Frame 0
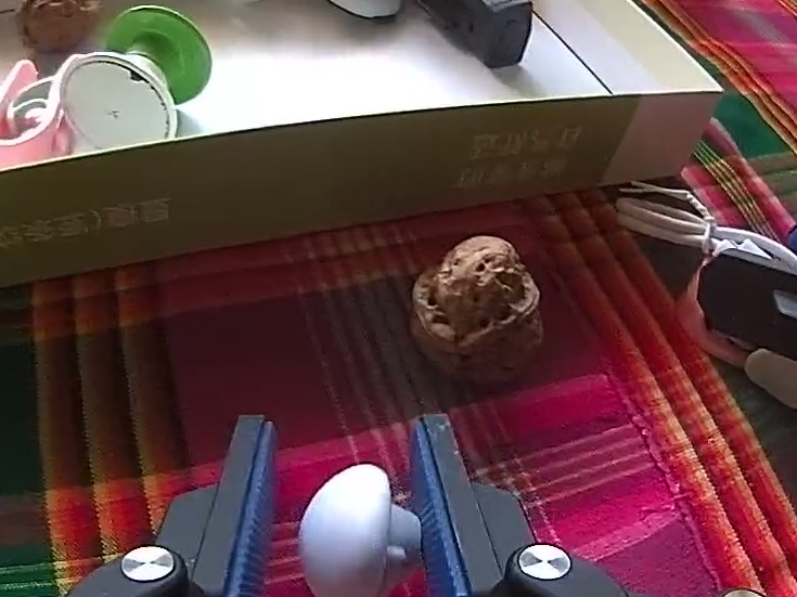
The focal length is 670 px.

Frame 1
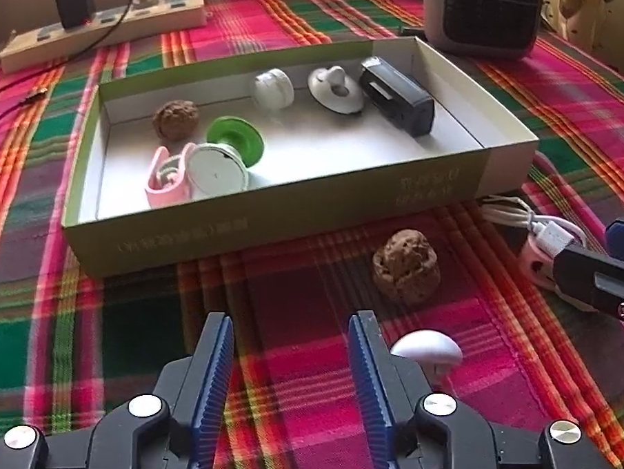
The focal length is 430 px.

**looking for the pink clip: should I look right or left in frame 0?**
Left

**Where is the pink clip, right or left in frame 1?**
Left

